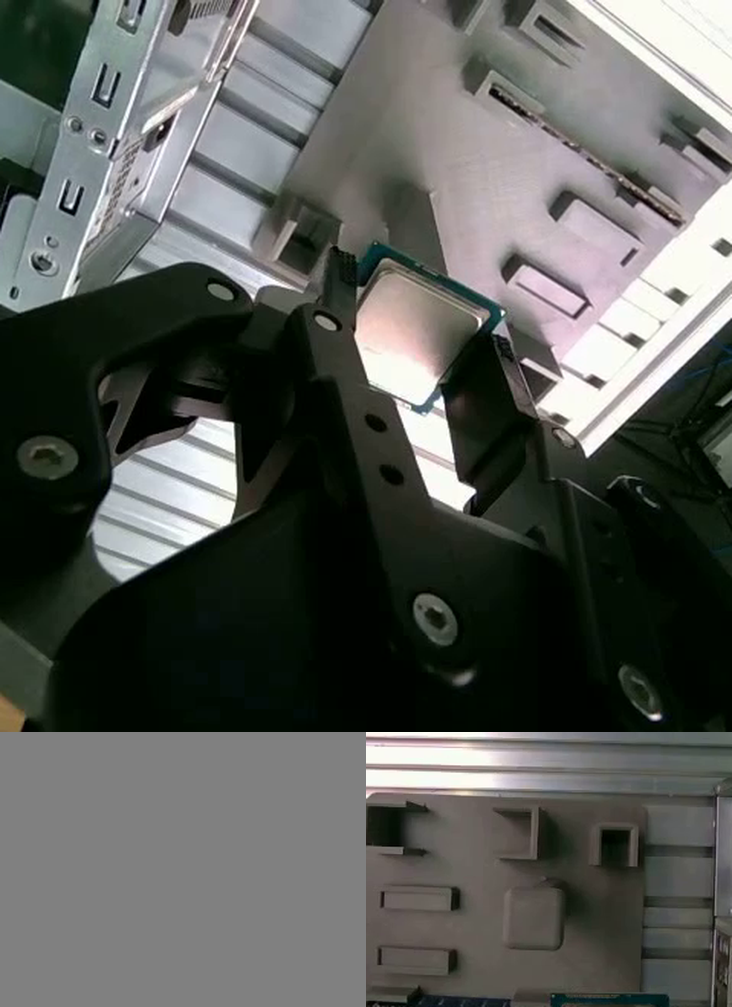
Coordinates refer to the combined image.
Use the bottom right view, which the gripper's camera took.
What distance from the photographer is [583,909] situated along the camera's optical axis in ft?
1.229

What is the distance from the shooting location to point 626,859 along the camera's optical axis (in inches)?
14.17

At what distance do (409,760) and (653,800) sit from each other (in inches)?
7.71

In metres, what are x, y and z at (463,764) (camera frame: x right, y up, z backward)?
(-0.067, 0.083, -0.387)

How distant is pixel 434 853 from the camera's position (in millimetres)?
383

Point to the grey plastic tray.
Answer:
(502, 912)

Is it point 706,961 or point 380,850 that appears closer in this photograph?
point 380,850

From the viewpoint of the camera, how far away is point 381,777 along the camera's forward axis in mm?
393

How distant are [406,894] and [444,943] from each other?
0.155 feet

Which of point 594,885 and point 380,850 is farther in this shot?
point 594,885

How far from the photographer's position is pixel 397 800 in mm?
356

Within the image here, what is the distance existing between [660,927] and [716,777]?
0.411 ft

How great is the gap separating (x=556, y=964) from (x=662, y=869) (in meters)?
0.109

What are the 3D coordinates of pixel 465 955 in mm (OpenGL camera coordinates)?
(-63, -66, -382)

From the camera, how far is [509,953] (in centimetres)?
38.0

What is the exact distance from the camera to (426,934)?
38.4cm

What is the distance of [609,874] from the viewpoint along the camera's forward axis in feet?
1.222
